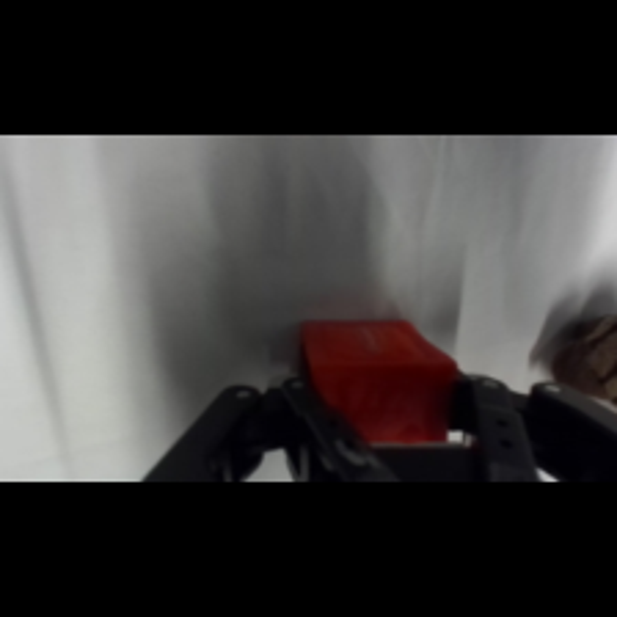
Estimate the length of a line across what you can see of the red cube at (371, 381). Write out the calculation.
Actual size ≈ 5.1 cm
Opposite edges: (312, 381), (453, 381)
Size in pixels = 453 − 312 = 141 px
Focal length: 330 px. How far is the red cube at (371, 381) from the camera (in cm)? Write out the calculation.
Depth = focal length × actual size / size in pixels = 330 × 5.1 / 141 = 11.9 cm
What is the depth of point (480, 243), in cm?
16.2
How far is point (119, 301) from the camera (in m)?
0.152
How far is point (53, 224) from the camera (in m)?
0.141
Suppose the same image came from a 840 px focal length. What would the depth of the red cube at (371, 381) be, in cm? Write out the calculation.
Depth = focal length × actual size / size in pixels = 840 × 5.1 / 141 = 30.4 cm
